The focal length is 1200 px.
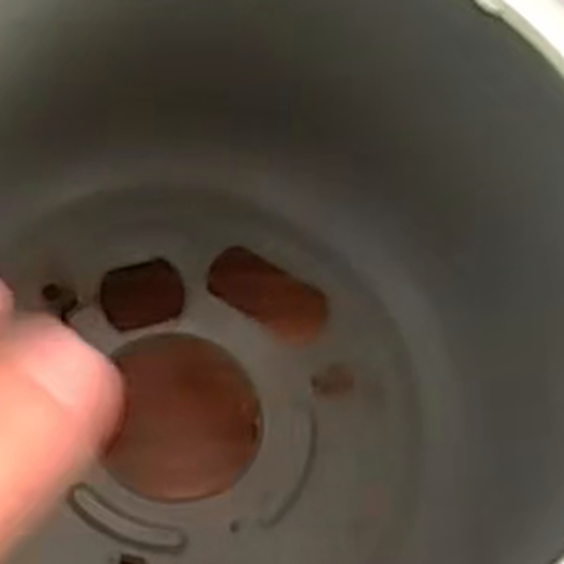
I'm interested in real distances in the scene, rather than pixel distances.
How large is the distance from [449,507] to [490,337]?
50mm

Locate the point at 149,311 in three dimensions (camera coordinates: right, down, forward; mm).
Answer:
(-40, 9, 359)

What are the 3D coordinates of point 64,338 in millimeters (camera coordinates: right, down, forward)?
(-30, 8, 163)

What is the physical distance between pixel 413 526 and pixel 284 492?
0.037 meters

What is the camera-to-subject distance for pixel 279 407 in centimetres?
35.4

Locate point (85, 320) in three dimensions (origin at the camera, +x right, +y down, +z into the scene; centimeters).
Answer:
(-5.9, 1.2, 35.4)

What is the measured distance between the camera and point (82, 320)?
35.4cm

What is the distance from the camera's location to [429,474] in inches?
13.76

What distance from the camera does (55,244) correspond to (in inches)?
13.98

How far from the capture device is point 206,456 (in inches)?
14.53

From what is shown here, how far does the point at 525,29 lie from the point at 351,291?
0.109m

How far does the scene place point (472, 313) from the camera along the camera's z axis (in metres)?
0.353

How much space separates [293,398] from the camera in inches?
14.02

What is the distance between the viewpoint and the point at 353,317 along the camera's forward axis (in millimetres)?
369

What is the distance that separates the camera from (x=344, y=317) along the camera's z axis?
0.371 meters

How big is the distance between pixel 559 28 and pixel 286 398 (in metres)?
0.133
